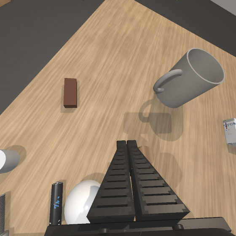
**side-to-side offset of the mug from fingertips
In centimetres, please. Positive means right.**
12.2

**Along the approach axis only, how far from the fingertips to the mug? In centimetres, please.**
11.4

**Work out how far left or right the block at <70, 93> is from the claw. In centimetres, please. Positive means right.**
-9.5

